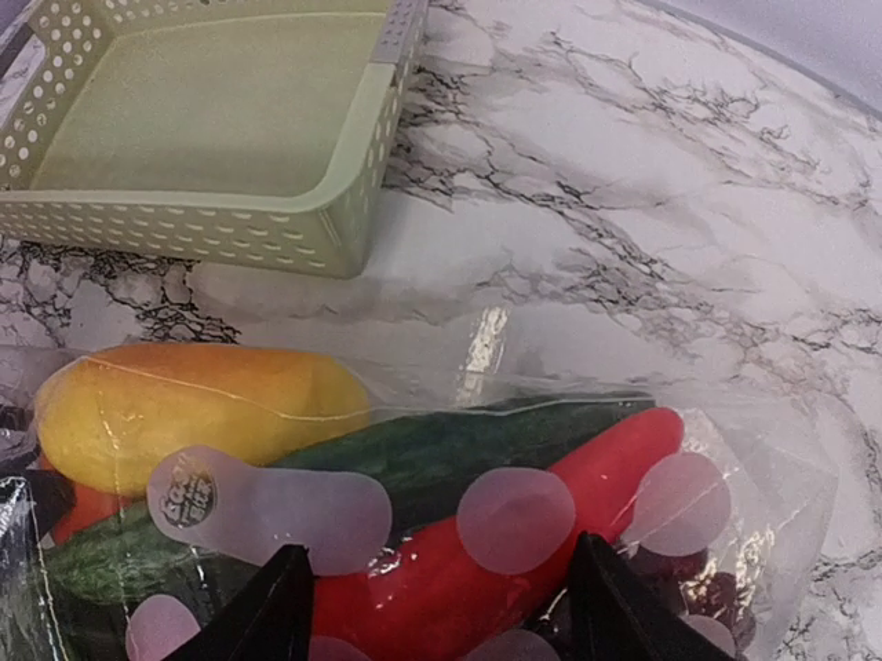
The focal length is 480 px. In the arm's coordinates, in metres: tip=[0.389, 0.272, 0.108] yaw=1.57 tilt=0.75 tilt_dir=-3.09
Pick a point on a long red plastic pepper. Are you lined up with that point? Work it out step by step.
Long red plastic pepper: at (438, 605)
Spot straight below the gripper: (441, 564)
Error right in the picture ~ 0.000 m
Error up in the picture ~ -0.008 m
Picture right, in the arm's axes = (cos(yaw), sin(yaw)) = (cos(1.57), sin(1.57)) = (0.001, 1.000)
Picture up, in the arm's axes = (-sin(yaw), cos(yaw)) = (-1.000, 0.001)
Move = error right * picture right + error up * picture up = 0.000 * (0.001, 1.000) + (-0.008) * (-1.000, 0.001) = (0.008, 0.000) m
Target = tip + move = (0.389, 0.272) + (0.008, 0.000) = (0.397, 0.272) m
Length of the move = sqrt(0.008**2 + 0.000**2) = 0.008 m
Lined up (within 0.02 m)? 0.008 < 0.02, so yes
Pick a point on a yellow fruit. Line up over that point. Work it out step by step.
Yellow fruit: at (112, 437)
Spot straight below the gripper: (441, 564)
Error right in the picture ~ -0.101 m
Error up in the picture ~ 0.025 m
Picture right, in the arm's axes = (cos(yaw), sin(yaw)) = (cos(1.57), sin(1.57)) = (0.001, 1.000)
Picture up, in the arm's axes = (-sin(yaw), cos(yaw)) = (-1.000, 0.001)
Move = error right * picture right + error up * picture up = -0.101 * (0.001, 1.000) + 0.025 * (-1.000, 0.001) = (-0.025, -0.101) m
Target = tip + move = (0.389, 0.272) + (-0.025, -0.101) = (0.364, 0.171) m
Length of the move = sqrt((-0.025)**2 + (-0.101)**2) = 0.104 m
Lined up already (within 0.02 m)? 0.104 >= 0.02, so no
